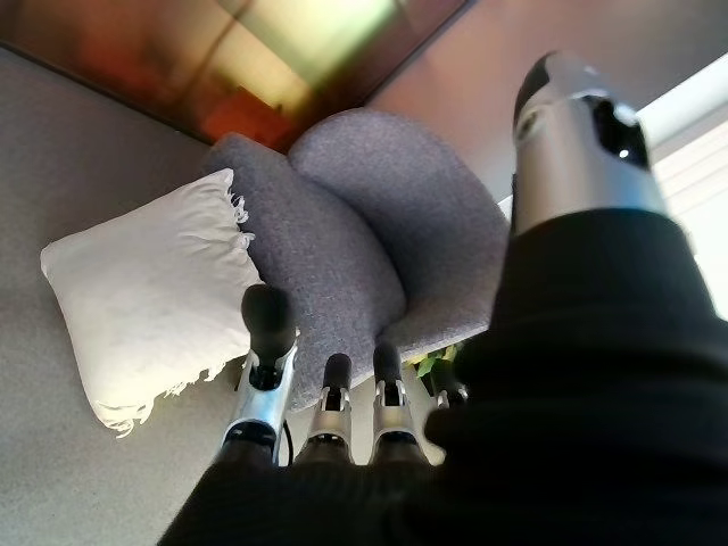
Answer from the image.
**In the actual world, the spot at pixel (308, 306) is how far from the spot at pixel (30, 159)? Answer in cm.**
Roughly 73.1 cm.

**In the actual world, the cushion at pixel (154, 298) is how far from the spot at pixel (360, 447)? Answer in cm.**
Roughly 86.9 cm.

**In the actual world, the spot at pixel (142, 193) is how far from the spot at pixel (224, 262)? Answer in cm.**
Roughly 56.1 cm.

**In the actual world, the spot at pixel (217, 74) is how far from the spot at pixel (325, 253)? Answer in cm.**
Roughly 84.7 cm.

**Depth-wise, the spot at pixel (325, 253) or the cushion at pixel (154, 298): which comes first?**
The cushion at pixel (154, 298).

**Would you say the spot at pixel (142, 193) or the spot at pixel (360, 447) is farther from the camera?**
The spot at pixel (360, 447).

